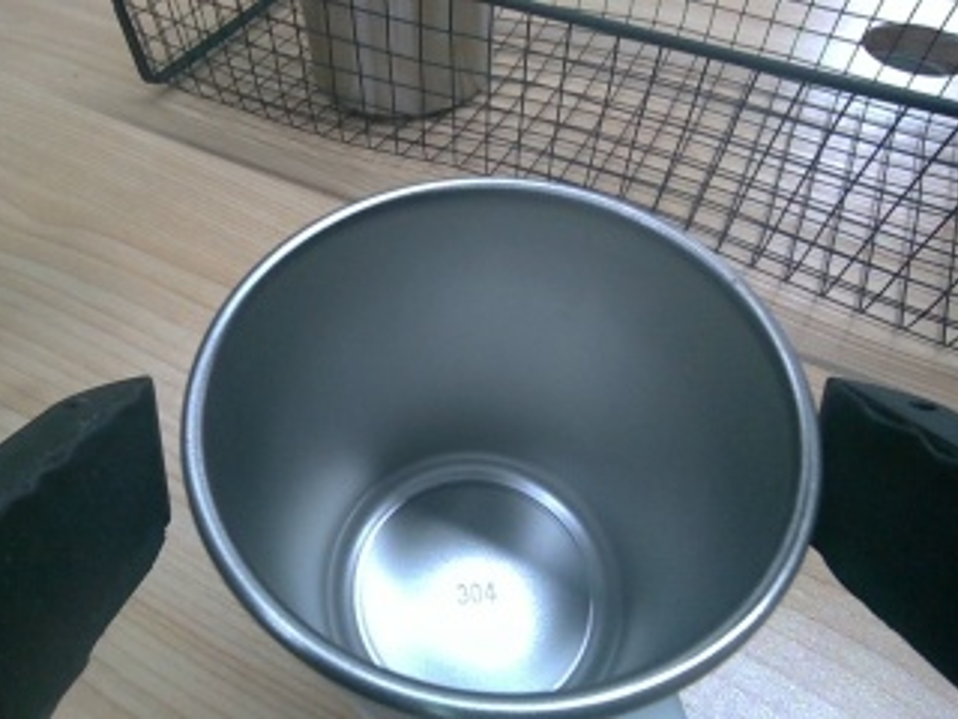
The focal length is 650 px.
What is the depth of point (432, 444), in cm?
15.8
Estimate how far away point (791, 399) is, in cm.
8.1
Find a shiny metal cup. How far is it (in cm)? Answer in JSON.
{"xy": [501, 429], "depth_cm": 15.6}
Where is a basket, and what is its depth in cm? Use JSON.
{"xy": [717, 97], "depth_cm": 30.0}
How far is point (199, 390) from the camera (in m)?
0.096
